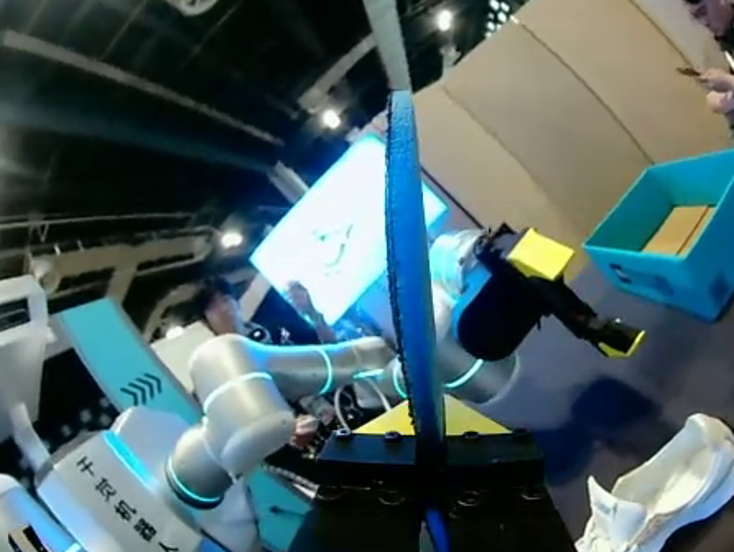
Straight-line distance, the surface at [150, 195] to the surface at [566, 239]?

roughly 4.73 m

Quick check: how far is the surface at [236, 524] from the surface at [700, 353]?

roughly 0.86 m

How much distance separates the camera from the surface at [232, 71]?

roughly 3.52 m

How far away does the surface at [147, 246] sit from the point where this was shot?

roughly 4.43 m

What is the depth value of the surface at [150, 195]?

roughly 3.90 m

